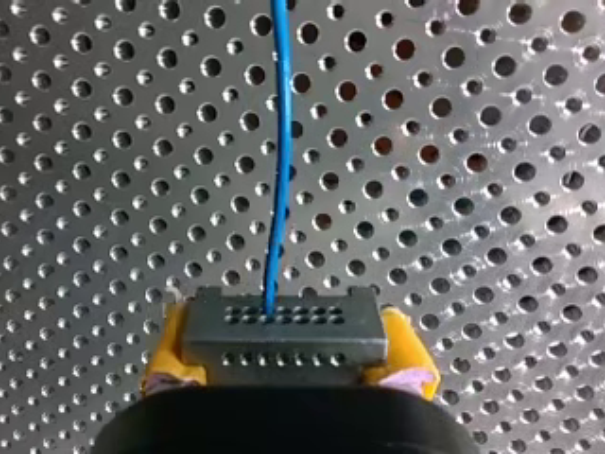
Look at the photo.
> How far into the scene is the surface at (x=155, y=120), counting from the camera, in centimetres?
26.2 centimetres
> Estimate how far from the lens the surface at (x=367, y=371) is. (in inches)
4.6 inches
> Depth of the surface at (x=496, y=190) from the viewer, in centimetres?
25.6 centimetres
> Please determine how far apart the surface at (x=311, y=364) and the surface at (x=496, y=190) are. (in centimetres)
16.9 centimetres
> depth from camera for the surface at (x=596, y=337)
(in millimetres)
272 millimetres
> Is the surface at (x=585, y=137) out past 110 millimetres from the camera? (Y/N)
Y
